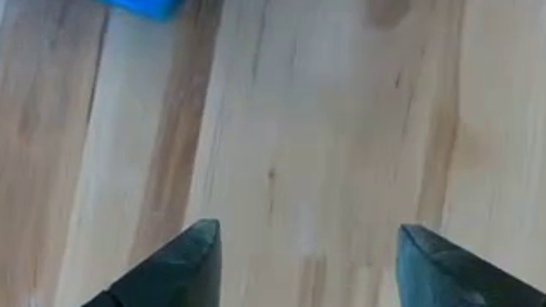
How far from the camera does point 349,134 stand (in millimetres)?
221

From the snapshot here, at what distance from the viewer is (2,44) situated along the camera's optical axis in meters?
0.225

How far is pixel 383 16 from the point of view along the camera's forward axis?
0.226m

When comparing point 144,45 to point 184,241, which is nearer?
point 184,241

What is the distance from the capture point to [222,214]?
21.8 cm

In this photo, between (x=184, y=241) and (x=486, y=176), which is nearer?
(x=184, y=241)

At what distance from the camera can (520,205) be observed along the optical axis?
218 millimetres

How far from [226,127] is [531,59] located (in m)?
0.124

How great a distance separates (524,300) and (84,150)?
0.599 feet

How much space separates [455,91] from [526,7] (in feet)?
0.148

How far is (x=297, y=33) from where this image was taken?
8.86 inches

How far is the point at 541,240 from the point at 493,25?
3.40 inches

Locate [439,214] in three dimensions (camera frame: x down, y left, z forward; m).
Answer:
(0.023, -0.064, 0.218)

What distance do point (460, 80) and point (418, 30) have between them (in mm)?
26

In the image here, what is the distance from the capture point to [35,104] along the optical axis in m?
0.222

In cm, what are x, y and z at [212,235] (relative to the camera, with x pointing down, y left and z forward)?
(1.5, 1.1, 10.3)

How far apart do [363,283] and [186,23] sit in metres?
0.124

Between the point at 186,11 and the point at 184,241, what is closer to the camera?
the point at 184,241

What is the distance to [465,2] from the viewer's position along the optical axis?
0.226 metres

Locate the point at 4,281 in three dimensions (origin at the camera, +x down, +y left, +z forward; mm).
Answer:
(50, 104, 215)

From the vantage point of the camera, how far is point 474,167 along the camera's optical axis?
0.719 feet
